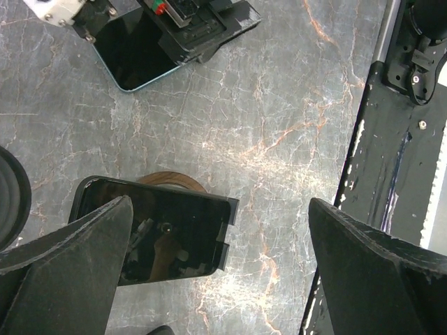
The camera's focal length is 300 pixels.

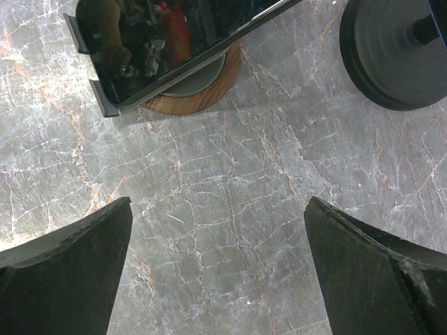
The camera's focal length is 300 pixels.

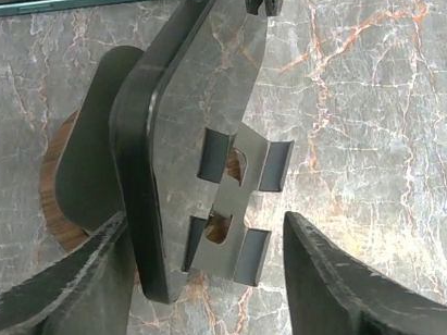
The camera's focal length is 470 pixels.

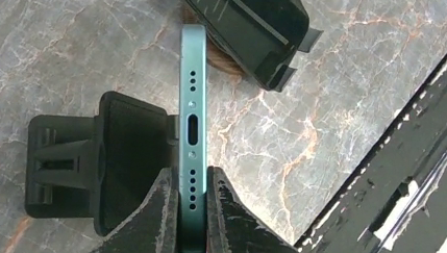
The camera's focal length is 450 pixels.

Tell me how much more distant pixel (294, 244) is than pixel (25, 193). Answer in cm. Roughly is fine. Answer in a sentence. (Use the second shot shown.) Compared with pixel (25, 193), pixel (294, 244) is farther from the lens by 3 centimeters.
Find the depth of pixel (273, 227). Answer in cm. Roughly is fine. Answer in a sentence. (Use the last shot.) The range from the camera to pixel (273, 227) is 37 centimeters.
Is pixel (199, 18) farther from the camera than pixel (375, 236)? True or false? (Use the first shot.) true
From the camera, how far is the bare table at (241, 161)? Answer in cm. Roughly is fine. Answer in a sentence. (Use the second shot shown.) In camera coordinates, the bare table at (241, 161) has a depth of 23 centimeters.
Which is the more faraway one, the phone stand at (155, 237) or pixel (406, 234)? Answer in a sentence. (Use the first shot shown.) Between the phone stand at (155, 237) and pixel (406, 234), the object deeper in the scene is pixel (406, 234).
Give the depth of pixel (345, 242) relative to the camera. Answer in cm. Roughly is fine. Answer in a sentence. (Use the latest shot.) Pixel (345, 242) is at a depth of 40 centimeters.
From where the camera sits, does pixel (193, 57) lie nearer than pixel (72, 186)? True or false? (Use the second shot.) true
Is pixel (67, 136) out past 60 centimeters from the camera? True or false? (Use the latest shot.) false
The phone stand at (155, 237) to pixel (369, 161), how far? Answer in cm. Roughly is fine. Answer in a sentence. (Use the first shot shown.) A straight line from the phone stand at (155, 237) to pixel (369, 161) would be 26 centimeters long.
